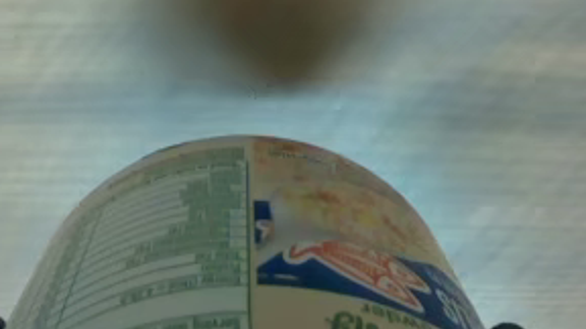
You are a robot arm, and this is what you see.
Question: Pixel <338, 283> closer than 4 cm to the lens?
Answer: Nope.

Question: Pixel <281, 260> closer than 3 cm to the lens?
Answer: Nope.

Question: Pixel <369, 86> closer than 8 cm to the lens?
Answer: Nope.

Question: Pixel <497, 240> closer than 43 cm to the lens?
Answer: Yep.

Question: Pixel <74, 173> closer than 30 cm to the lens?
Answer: Yep.

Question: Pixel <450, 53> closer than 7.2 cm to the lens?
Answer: Nope.

